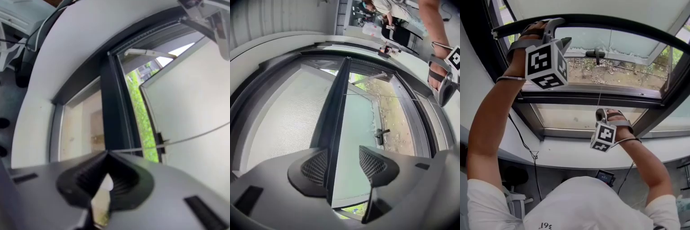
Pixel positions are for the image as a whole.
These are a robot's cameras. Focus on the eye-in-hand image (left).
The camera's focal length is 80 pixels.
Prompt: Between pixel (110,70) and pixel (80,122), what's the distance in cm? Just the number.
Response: 66.5

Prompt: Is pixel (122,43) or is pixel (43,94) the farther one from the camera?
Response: pixel (43,94)

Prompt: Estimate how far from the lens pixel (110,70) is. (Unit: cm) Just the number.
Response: 27.9

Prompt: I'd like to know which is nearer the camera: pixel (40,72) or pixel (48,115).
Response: pixel (40,72)

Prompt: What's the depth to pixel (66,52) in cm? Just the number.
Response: 31.0

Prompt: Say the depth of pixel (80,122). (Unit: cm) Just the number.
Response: 78.8

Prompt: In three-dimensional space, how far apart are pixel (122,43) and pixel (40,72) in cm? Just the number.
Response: 53.6

